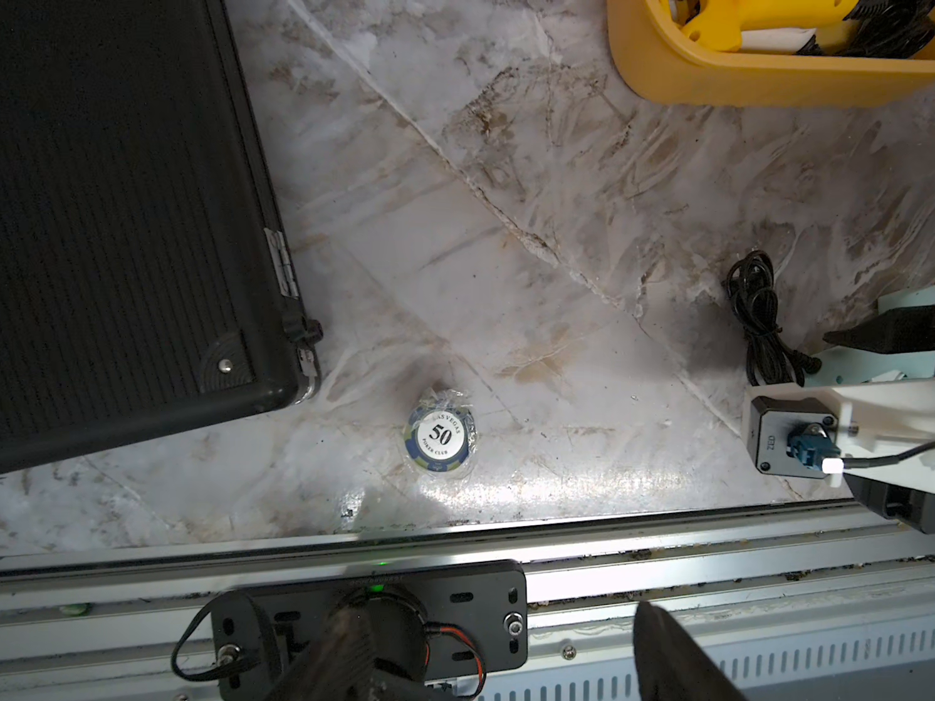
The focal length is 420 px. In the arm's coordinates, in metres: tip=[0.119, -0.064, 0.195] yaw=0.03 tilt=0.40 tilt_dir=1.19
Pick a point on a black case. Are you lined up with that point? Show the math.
Black case: at (103, 272)
Going straight down, the gripper lands at: (460, 457)
Gap right in the image ≈ -0.156 m
Gap up in the image ≈ 0.090 m
Image right, in the arm's axes = (cos(yaw), sin(yaw)) = (cos(0.03), sin(0.03)) = (1.000, 0.030)
Image up, in the arm's axes = (-sin(yaw), cos(yaw)) = (-0.030, 1.000)
Move = gap right × image right + gap up × image up = -0.156 × (1.000, 0.030) + 0.090 × (-0.030, 1.000) = (-0.159, 0.085) m
Goal = tip + move = (0.119, -0.064) + (-0.159, 0.085) = (-0.040, 0.021) m
Length of the move = √((-0.159)² + 0.085²) = 0.180 m
Lined up (within 0.02 m)? 0.180 ≥ 0.02, so no
